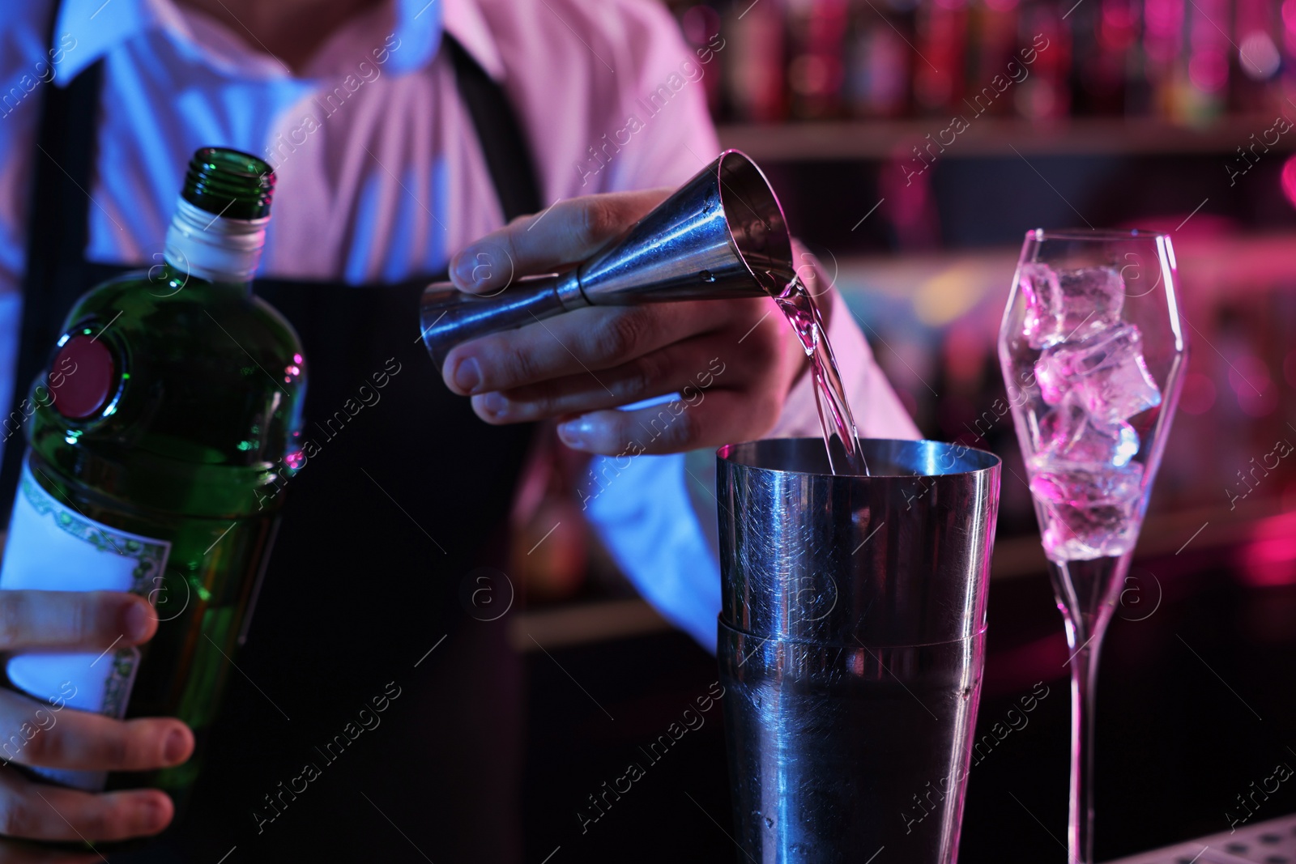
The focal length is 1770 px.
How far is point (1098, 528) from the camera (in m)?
0.520
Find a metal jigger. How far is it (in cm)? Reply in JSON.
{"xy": [641, 259], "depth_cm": 49.8}
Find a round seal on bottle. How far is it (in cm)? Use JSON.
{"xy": [82, 377], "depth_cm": 57.5}
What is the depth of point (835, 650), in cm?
43.3
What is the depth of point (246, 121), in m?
0.773
